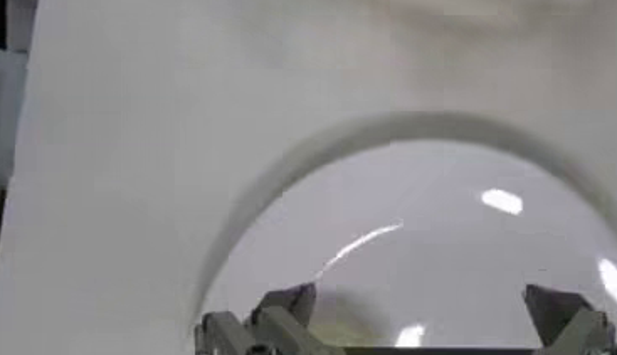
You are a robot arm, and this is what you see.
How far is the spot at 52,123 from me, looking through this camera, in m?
It's roughly 0.399 metres from the lens.
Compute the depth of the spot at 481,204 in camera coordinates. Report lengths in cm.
The spot at 481,204 sits about 36.6 centimetres away.
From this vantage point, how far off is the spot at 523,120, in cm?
Depth: 38.4 centimetres.
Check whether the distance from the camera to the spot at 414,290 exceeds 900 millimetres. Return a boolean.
False
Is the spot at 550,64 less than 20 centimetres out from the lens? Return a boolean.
False
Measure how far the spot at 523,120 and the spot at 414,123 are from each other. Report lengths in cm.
Just about 8.1 centimetres.
